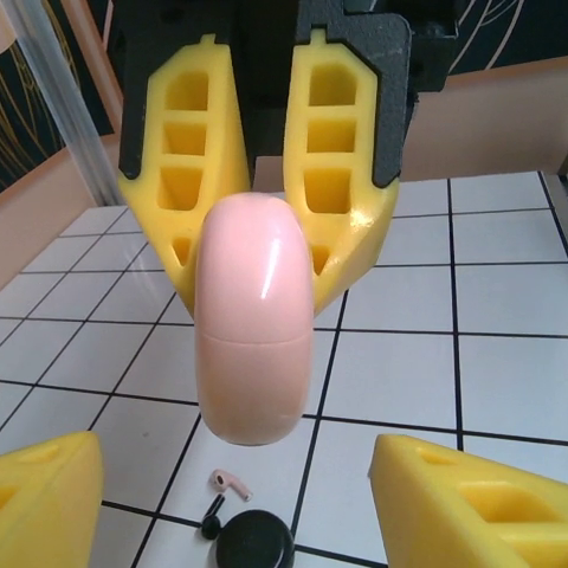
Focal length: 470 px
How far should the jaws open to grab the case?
My estimate is 2.1 cm.
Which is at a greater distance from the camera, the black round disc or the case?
the black round disc
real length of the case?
Around 4.9 cm, longest side.
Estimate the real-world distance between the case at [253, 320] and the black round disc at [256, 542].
The distance is about 26.2 cm.
